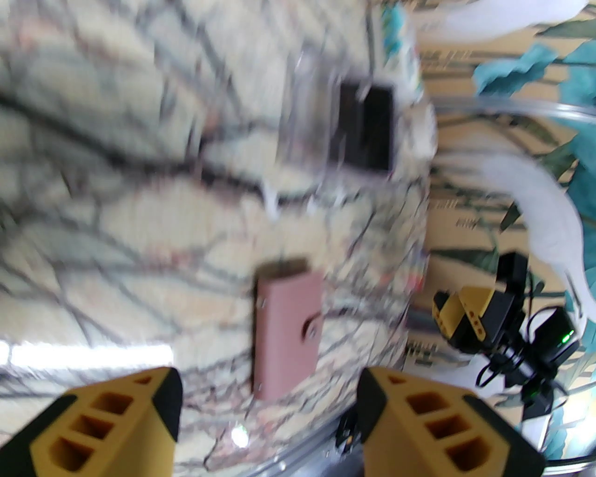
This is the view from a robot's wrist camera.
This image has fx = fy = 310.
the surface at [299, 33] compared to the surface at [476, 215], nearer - the surface at [299, 33]
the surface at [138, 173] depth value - 15 cm
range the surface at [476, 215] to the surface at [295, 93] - 68 cm
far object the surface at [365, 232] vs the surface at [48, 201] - the surface at [365, 232]
